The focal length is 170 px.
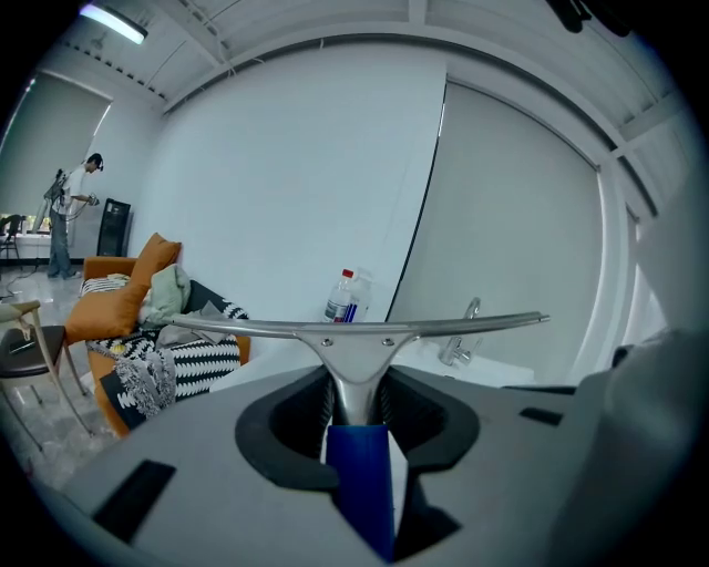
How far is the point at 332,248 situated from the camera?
0.66 meters

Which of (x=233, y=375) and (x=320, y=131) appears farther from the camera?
(x=320, y=131)

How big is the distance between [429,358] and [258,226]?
3.067 feet

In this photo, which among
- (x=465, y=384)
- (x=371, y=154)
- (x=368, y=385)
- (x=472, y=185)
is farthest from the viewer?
(x=472, y=185)

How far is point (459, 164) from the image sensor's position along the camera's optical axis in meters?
0.69

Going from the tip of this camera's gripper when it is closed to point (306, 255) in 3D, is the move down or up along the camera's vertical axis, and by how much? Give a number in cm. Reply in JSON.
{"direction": "up", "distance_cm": 17.0}

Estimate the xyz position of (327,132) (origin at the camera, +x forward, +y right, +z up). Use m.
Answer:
(0.651, -0.134, 0.742)

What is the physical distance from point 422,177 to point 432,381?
732mm

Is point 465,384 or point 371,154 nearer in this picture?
point 465,384

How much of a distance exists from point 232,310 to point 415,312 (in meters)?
0.90

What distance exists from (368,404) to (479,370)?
68.2 cm

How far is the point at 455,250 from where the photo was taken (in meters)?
0.72

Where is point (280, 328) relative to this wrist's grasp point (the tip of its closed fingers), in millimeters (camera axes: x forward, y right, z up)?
(17, -68, 17)

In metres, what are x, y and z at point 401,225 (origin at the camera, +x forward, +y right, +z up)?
(0.604, 0.178, 0.220)

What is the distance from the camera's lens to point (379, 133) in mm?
606

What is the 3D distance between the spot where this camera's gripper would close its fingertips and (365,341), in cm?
1.3

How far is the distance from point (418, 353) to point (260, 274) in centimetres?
75.4

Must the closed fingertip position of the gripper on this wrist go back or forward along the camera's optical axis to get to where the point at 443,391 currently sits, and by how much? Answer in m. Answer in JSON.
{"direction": "back", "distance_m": 0.046}

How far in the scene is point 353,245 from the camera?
0.64 m

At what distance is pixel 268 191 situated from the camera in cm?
71.2

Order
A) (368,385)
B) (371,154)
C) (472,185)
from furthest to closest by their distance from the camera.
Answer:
1. (472,185)
2. (371,154)
3. (368,385)

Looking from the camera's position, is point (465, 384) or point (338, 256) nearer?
point (465, 384)

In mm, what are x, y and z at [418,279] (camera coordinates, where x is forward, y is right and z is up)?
(764, 302, 17)

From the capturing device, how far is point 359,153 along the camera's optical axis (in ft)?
2.05

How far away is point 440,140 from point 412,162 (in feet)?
1.33

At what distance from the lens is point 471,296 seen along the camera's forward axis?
27.85 inches

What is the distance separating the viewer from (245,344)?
0.72 m
